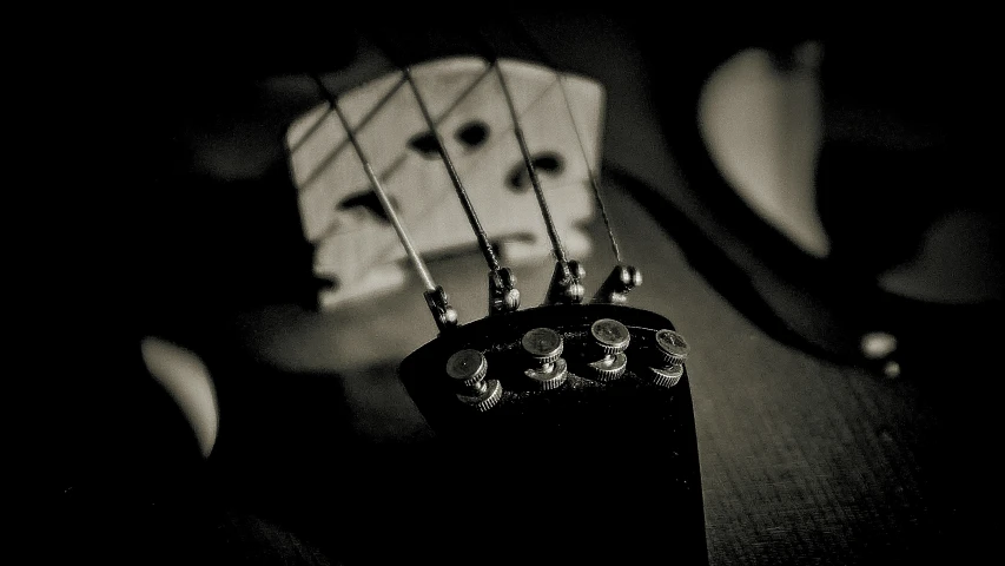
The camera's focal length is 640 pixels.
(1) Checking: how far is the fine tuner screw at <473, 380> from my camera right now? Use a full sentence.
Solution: Measured from the camera, the fine tuner screw at <473, 380> is 9.4 centimetres away.
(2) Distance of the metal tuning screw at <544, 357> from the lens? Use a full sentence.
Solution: Seen from the camera, the metal tuning screw at <544, 357> lies at a depth of 9.7 centimetres.
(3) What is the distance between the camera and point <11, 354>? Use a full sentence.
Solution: By my estimate, point <11, 354> is 11.8 centimetres from the camera.
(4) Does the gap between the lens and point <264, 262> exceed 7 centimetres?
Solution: Yes
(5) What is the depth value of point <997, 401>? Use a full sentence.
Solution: Seen from the camera, point <997, 401> lies at a depth of 14.0 centimetres.
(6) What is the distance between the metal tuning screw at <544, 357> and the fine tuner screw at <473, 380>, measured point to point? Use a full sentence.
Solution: The direct distance between the metal tuning screw at <544, 357> and the fine tuner screw at <473, 380> works out to 1.2 centimetres.
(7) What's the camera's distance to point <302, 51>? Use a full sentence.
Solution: The distance from the camera to point <302, 51> is 12.6 centimetres.
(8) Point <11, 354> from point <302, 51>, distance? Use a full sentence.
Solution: The 3D distance between point <11, 354> and point <302, 51> comes to 7.8 centimetres.
